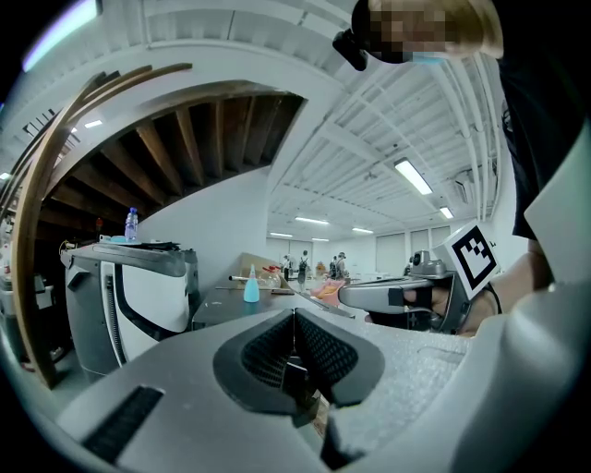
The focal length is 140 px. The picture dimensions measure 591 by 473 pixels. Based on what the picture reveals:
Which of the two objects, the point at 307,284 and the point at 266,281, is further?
the point at 307,284

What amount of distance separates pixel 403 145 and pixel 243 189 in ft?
7.798

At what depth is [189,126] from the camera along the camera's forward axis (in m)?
0.783

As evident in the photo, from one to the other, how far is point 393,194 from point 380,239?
2803mm

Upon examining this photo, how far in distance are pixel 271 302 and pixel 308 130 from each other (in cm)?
161.1

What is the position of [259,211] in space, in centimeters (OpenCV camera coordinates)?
(-52.9, -39.7, 207.9)

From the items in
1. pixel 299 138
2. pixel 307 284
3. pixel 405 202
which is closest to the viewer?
pixel 299 138

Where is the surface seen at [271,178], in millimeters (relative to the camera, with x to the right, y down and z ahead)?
(-398, -988, 2242)

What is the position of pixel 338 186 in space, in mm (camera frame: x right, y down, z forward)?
(922, -1071, 2763)

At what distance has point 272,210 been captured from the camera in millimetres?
4347

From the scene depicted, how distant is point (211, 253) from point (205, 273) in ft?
0.910

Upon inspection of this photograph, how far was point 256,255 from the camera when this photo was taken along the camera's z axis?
2.003 metres

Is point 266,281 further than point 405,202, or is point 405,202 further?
point 405,202

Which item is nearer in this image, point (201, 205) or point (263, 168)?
point (201, 205)

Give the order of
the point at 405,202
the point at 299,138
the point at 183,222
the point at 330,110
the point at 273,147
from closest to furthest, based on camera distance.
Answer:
the point at 330,110
the point at 299,138
the point at 183,222
the point at 273,147
the point at 405,202

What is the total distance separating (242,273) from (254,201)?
3.561 ft

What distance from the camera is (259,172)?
206.6cm

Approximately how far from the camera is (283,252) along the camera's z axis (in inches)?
219.66

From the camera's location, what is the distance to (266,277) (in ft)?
4.389

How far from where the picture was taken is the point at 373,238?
5083 millimetres

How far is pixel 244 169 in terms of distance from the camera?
1884 mm

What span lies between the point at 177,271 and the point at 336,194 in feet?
10.602

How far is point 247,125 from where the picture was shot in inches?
43.25
